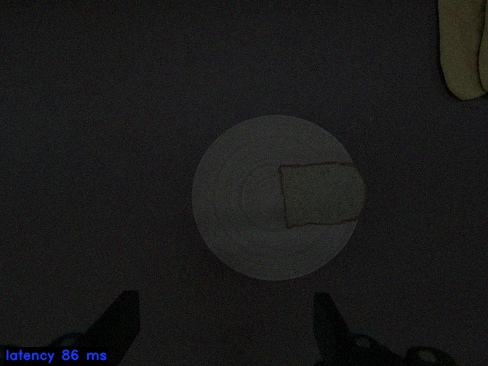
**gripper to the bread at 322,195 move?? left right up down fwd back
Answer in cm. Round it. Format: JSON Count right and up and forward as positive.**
{"right_cm": 13, "up_cm": 2, "forward_cm": 33}

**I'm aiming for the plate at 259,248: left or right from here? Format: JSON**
{"estimate": "right"}

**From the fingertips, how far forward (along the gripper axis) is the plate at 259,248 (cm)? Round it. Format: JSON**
{"estimate_cm": 36}

